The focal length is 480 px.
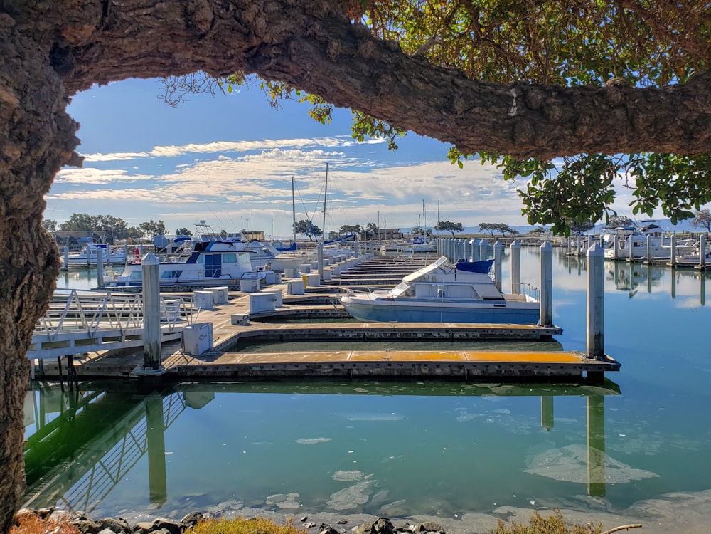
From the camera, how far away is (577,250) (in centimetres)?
6556

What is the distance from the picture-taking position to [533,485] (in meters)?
6.99

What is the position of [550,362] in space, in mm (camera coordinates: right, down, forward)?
(4638, 2256, 11375)

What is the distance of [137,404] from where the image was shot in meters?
10.9

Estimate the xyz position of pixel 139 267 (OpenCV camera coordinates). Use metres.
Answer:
(-12.65, 0.02, 28.06)

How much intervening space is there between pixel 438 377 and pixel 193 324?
6.83 meters

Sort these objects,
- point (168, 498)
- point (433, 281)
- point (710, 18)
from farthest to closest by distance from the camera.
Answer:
point (433, 281) > point (168, 498) > point (710, 18)

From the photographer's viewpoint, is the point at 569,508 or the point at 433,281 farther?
the point at 433,281

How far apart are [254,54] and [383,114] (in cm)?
86

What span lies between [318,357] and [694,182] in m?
9.44

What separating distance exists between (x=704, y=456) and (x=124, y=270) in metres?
28.7

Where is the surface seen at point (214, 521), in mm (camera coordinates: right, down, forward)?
(-1540, 2773, 5223)

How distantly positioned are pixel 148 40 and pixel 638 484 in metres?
8.22

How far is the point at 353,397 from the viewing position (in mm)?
11016

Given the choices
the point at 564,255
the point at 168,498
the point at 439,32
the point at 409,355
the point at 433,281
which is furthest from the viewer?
the point at 564,255

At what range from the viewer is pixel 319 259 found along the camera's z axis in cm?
3003

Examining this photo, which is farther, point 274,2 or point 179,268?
point 179,268

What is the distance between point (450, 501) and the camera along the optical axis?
259 inches

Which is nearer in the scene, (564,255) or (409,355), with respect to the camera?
(409,355)

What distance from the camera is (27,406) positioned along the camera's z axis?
1091 centimetres

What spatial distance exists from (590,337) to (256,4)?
11.5m

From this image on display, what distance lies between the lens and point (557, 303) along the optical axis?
26.0m

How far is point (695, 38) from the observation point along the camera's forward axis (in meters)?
4.31
